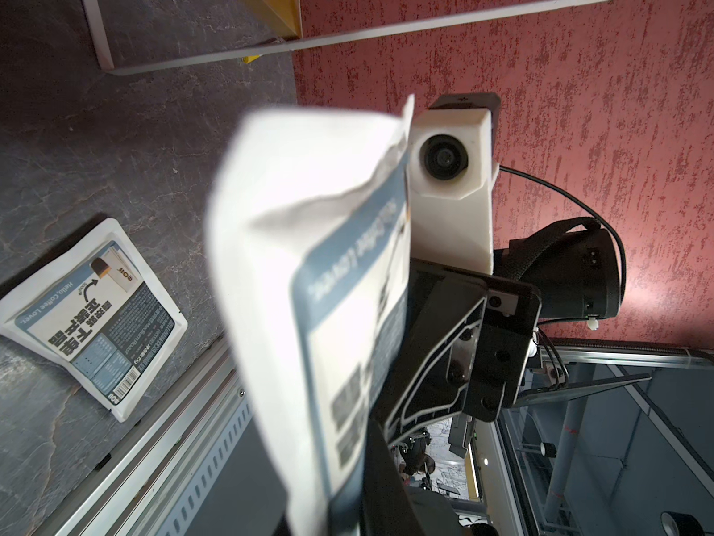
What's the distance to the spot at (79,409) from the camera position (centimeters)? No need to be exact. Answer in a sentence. In this image, the depth of the spot at (79,409) is roughly 21 cm.
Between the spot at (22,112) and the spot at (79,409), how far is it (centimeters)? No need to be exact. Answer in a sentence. The 3D distance between the spot at (79,409) and the spot at (22,112) comes to 19 cm.
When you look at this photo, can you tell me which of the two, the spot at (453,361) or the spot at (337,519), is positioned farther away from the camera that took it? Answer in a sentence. Comparing the spot at (453,361) with the spot at (337,519), the object at greater depth is the spot at (453,361).
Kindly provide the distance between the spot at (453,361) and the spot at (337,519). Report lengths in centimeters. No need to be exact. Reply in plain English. Straight-line distance, the spot at (453,361) to the spot at (337,519): 10 cm.
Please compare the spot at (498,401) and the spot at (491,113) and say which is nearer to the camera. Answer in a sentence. Between the spot at (498,401) and the spot at (491,113), the one that comes first in depth is the spot at (491,113).
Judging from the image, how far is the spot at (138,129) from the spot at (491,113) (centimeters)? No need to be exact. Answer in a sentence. The real-world distance between the spot at (138,129) and the spot at (491,113) is approximately 29 cm.
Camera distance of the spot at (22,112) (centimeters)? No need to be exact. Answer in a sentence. The depth of the spot at (22,112) is 18 cm.
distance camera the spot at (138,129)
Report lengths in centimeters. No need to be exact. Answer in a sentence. The range from the camera to the spot at (138,129) is 26 cm.
